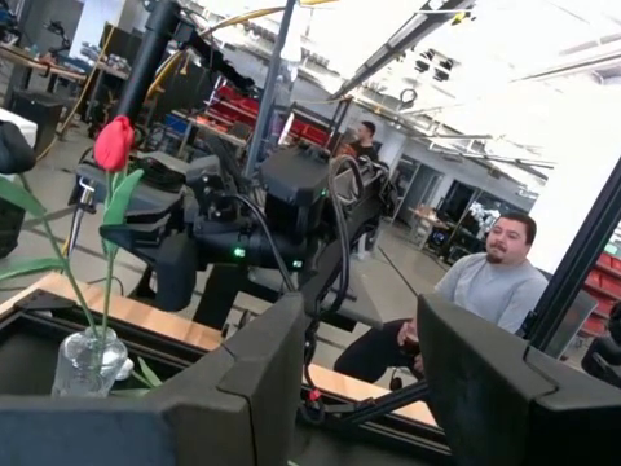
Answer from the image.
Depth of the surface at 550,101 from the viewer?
436.2 centimetres
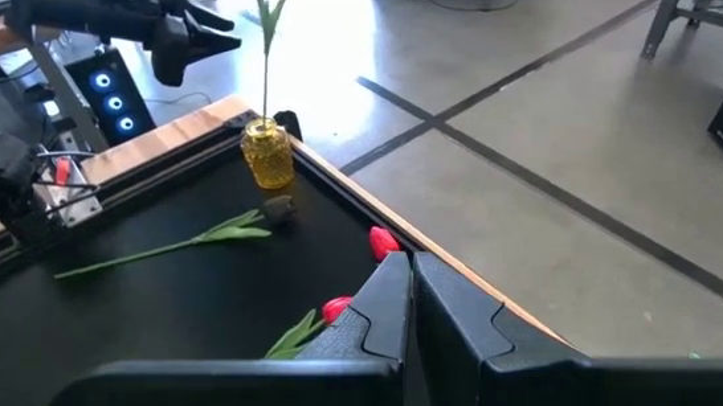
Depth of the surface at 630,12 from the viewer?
285.4 centimetres
